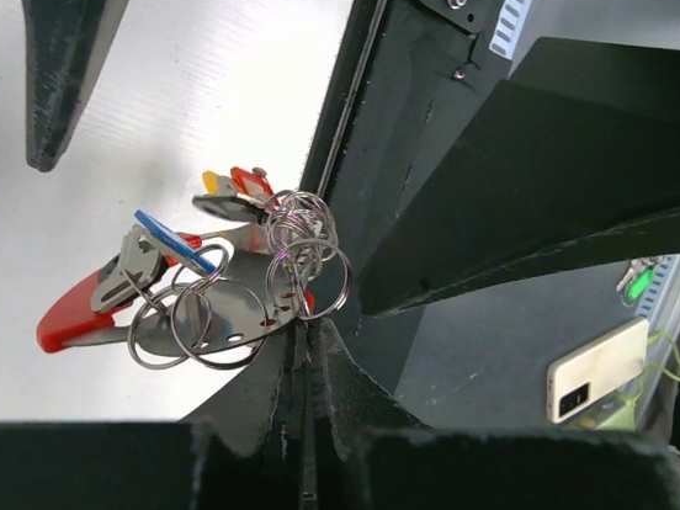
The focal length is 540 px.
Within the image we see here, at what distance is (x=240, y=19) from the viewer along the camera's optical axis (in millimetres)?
337

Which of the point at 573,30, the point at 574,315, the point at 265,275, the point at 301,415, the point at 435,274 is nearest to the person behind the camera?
the point at 301,415

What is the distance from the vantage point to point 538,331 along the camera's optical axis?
581 mm

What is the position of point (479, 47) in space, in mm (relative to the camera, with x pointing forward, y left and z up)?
(436, -112, 167)

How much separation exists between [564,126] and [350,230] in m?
0.320

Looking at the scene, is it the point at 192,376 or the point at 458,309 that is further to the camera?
the point at 458,309

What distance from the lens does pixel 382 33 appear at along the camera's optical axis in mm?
393

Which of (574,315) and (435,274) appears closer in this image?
(435,274)

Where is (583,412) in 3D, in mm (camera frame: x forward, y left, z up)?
(653, -293, -190)

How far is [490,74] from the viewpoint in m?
0.450

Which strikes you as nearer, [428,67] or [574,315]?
[428,67]

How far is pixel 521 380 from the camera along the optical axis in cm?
58.8

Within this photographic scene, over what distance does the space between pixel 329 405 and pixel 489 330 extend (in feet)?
1.583

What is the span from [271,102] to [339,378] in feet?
0.975

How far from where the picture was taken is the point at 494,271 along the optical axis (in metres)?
0.108

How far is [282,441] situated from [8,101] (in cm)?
29.8

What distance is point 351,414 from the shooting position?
0.080 metres

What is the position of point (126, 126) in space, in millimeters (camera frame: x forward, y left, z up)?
(319, 130, 78)

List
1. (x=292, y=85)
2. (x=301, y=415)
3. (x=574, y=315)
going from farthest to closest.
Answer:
1. (x=574, y=315)
2. (x=292, y=85)
3. (x=301, y=415)

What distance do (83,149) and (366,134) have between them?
0.656 ft

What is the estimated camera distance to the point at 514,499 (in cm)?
3.1

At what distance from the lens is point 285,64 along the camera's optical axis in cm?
36.0
